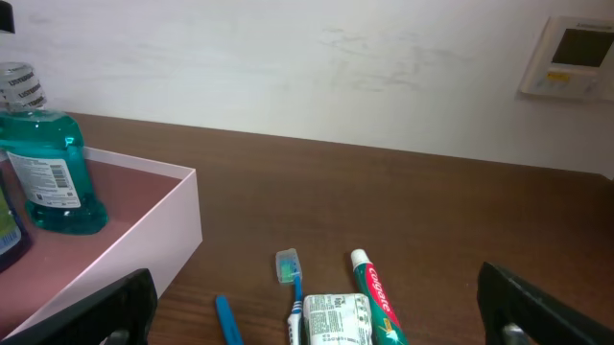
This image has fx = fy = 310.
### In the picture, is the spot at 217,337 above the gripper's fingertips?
no

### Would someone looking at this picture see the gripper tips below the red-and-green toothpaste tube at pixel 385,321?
no

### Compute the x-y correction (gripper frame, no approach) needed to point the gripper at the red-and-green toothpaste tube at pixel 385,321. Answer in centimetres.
right by 6.7 cm and down by 15.0 cm

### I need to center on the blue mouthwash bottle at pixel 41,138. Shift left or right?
left

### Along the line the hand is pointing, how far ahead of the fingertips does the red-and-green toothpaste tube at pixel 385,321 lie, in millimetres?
112 mm

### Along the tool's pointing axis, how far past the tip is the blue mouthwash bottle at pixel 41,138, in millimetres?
190 mm

